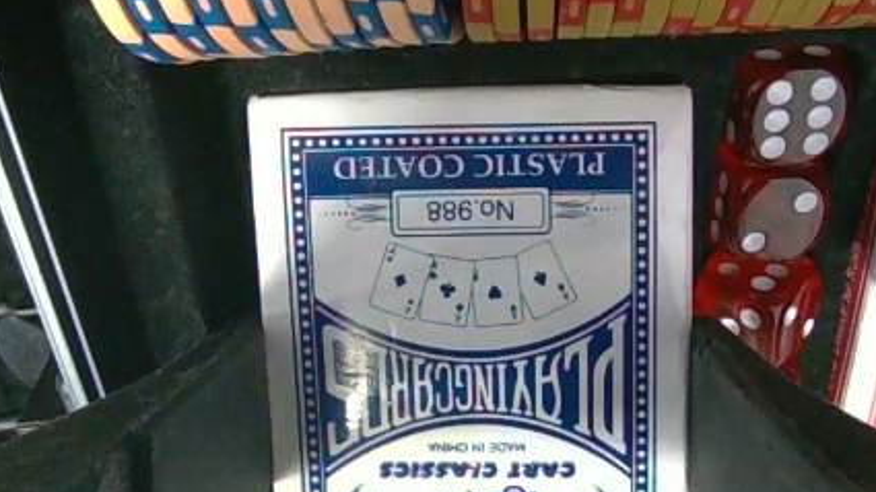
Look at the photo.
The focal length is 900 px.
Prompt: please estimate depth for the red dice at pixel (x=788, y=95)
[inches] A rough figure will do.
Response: roughly 5 inches

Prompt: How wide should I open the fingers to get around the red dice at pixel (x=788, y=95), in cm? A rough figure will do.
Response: roughly 2 centimetres

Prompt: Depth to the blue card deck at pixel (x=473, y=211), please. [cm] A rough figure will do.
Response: roughly 13 centimetres

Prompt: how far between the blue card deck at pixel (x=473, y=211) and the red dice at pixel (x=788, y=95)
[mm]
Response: roughly 51 millimetres

